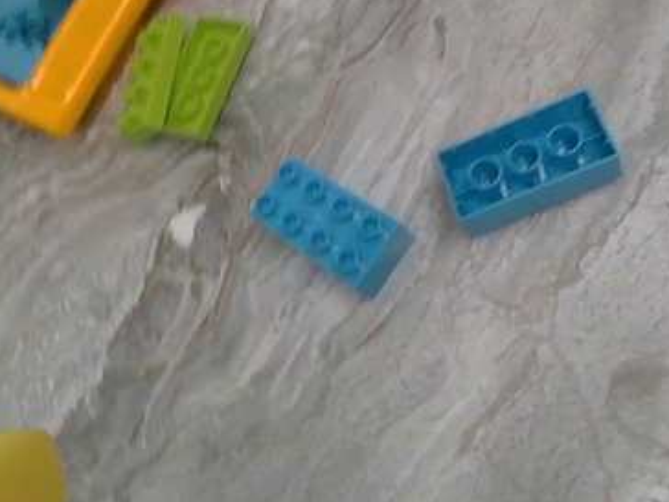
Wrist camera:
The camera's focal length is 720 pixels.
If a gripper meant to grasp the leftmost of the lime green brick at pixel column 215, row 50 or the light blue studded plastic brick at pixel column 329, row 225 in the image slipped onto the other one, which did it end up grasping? The light blue studded plastic brick.
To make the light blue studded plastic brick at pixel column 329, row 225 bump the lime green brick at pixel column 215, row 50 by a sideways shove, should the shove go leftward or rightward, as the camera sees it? Leftward.
